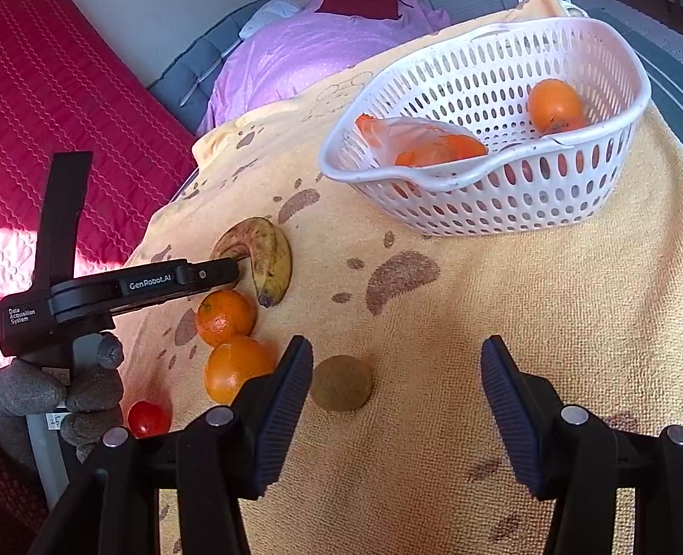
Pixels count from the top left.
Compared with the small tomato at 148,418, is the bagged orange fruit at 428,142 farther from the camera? No.
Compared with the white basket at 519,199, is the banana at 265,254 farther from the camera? Yes.
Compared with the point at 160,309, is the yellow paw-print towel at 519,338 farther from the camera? No.
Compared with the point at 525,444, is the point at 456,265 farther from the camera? Yes.
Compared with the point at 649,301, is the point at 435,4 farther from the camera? Yes.
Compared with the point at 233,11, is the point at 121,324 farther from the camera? No.
